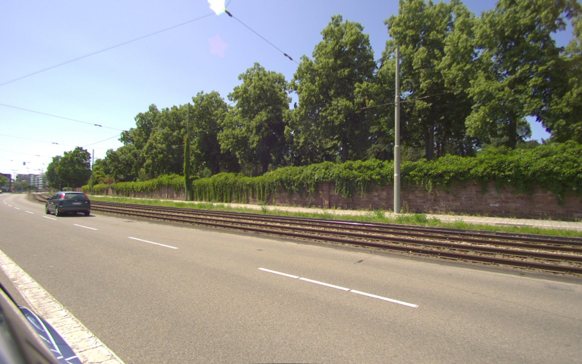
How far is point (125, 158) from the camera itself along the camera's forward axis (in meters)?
65.7

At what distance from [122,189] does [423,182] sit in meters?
58.3

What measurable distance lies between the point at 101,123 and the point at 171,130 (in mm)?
29397

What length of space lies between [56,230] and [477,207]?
18.9m

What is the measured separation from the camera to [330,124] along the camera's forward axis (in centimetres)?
2331

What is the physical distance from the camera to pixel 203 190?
3574 cm

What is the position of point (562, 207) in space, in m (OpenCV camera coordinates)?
(12.90, 1.19, 14.15)

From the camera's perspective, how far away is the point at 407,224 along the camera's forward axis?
12562 millimetres

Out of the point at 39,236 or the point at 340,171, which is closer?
the point at 39,236

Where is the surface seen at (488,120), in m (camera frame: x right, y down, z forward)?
(10.75, -3.13, 16.11)

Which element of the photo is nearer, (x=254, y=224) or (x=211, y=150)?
(x=254, y=224)

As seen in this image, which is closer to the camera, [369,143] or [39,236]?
[39,236]

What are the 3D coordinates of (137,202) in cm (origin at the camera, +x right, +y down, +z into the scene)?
(-1532, 214, 3111)

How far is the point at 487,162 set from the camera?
15570mm

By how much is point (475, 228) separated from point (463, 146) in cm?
2828

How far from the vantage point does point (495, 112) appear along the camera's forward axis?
53.7 feet

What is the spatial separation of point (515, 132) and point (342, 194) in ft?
37.0

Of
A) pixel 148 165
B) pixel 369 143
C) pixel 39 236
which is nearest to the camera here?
pixel 39 236

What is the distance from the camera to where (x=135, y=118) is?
59.1 meters

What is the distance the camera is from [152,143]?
160 feet

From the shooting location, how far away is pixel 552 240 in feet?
27.9

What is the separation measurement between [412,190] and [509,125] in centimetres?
727

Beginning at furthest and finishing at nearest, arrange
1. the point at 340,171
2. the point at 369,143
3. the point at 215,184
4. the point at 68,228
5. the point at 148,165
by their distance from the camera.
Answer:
1. the point at 148,165
2. the point at 215,184
3. the point at 369,143
4. the point at 340,171
5. the point at 68,228
